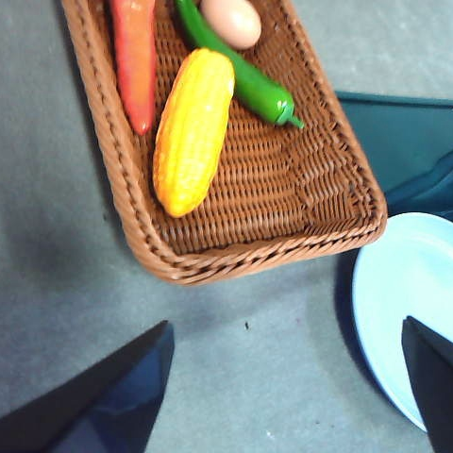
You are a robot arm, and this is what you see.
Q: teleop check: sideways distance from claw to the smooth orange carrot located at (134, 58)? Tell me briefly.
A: Best guess: 11.5 cm left.
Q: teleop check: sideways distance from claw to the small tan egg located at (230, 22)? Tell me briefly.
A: Best guess: 5.4 cm left.
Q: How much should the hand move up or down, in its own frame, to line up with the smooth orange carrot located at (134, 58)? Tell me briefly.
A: Move 7.7 cm up.
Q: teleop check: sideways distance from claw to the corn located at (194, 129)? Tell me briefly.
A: Best guess: 6.7 cm left.
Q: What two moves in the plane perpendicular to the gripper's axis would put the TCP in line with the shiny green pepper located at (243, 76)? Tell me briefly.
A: You'd move 4.0 cm left and 6.3 cm up.
